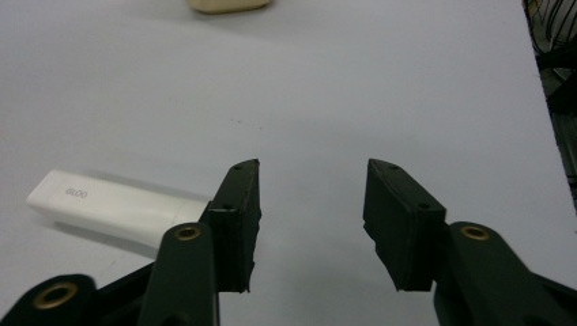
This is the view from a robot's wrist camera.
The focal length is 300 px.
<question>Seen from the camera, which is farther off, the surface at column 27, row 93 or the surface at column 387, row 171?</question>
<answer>surface at column 27, row 93</answer>
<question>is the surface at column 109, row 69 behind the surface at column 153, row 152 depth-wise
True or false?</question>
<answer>True.</answer>
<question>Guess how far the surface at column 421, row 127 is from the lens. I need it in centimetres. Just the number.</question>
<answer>18.0</answer>
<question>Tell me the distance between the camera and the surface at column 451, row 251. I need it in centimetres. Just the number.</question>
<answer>6.4</answer>
